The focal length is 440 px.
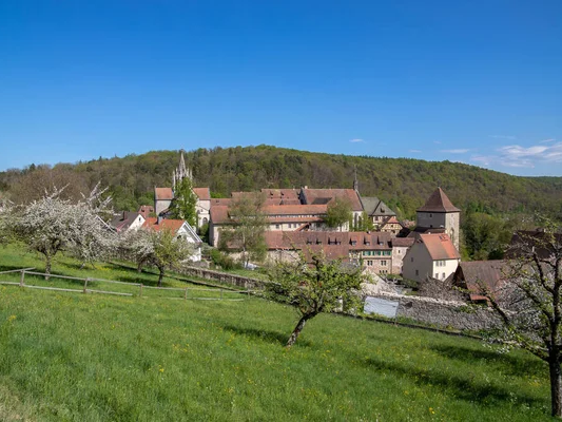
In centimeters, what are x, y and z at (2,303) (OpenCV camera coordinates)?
(-761, 253, 1175)

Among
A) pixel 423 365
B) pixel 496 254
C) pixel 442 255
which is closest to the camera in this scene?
pixel 423 365

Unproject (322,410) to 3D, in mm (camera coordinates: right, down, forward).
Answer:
(808, 3943, 8650)

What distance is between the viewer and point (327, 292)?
46.1 ft

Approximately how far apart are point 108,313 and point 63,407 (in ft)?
24.7

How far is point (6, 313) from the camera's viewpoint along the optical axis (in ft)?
34.8

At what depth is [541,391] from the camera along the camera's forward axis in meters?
12.5

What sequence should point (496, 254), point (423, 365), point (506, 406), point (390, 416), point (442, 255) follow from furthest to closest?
point (496, 254) > point (442, 255) > point (423, 365) > point (506, 406) > point (390, 416)

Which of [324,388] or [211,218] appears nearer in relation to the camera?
[324,388]

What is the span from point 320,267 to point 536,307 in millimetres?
6088

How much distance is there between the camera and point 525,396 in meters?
11.7

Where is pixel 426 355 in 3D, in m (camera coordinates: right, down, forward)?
(5.31, 5.27, 16.15)

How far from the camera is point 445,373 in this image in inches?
519

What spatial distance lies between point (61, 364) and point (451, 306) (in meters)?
23.0

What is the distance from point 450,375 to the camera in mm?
13121

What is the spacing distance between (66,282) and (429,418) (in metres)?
17.6

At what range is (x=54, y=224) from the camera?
1987cm

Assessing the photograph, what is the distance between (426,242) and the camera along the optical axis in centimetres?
5156

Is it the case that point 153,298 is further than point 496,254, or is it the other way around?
point 496,254

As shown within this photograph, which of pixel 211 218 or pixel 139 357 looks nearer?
pixel 139 357

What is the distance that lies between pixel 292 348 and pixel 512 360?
30.0 ft

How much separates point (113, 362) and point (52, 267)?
20.0 m

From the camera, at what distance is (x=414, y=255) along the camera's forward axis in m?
52.7
